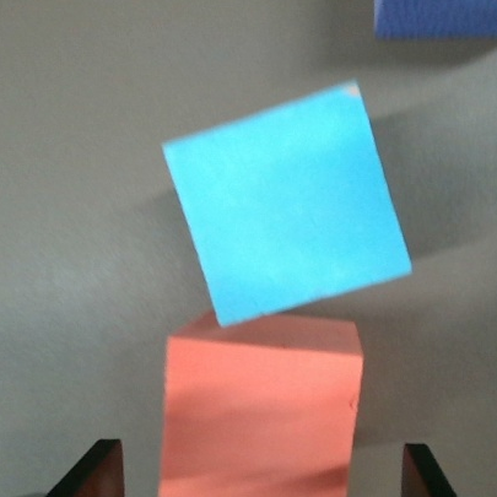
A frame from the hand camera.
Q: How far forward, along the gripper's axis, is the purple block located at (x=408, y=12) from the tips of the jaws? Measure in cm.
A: 1.6
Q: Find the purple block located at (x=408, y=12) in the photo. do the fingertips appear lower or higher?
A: Lower
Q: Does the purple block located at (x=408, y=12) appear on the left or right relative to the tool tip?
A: right
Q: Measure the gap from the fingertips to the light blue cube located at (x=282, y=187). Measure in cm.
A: 9.5
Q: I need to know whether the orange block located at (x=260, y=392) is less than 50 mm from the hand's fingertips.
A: Yes
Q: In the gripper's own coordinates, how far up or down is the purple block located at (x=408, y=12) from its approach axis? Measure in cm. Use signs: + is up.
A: 15.8
